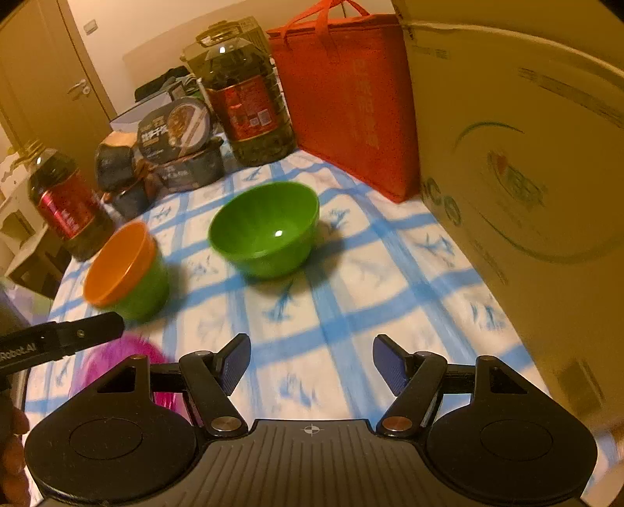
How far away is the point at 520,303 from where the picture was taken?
0.24m

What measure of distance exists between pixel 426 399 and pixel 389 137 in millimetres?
377

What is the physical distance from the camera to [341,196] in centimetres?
46.9

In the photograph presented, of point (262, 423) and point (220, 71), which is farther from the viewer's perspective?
point (220, 71)

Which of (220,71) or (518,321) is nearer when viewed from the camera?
(518,321)

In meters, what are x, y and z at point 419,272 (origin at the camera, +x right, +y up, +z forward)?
(0.131, -0.003, 0.337)

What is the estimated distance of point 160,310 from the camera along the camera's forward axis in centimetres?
40.4

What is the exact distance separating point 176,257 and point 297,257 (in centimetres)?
25.3

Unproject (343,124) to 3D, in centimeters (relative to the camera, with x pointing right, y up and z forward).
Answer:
(5.0, 23.4, 42.9)

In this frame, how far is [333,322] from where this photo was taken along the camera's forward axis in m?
0.33

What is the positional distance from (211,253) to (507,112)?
443 millimetres

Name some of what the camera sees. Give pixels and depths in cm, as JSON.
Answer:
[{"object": "single green bowl", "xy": [267, 228], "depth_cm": 43.3}]

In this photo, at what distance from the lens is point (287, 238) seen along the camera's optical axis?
0.43 m

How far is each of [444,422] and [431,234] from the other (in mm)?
360

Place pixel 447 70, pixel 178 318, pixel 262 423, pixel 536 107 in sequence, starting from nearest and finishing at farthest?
pixel 262 423
pixel 536 107
pixel 447 70
pixel 178 318

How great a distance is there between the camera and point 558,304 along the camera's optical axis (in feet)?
0.58

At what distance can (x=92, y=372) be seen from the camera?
0.30m

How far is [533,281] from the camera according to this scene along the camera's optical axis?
0.678 ft
